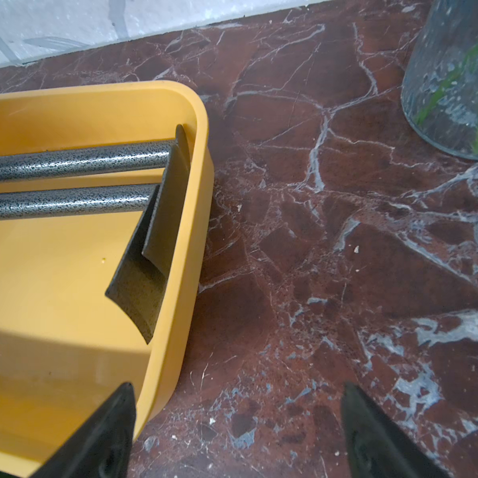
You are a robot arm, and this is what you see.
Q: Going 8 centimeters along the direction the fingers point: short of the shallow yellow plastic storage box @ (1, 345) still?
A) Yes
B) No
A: A) Yes
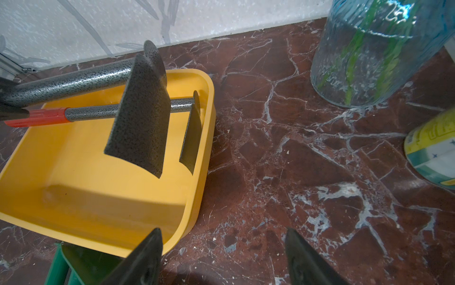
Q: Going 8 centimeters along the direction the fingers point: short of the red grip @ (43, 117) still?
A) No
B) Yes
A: B) Yes
